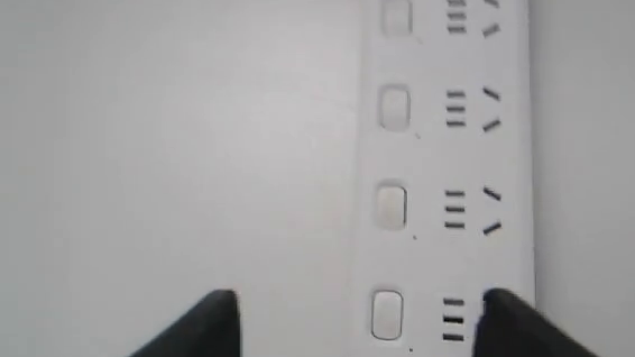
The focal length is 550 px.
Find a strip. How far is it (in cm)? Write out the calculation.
Position in the image: (449, 184)
Edges: (357, 189), (532, 189)
Size in the image = 532 - 357 = 175 px
Physical size ~ 7.3 cm
Depth = focal length * physical size / size in the image = 550 * 7.3 / 175 = 22.9 cm
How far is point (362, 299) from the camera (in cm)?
22.6
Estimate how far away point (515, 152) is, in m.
0.234
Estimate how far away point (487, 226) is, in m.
0.227
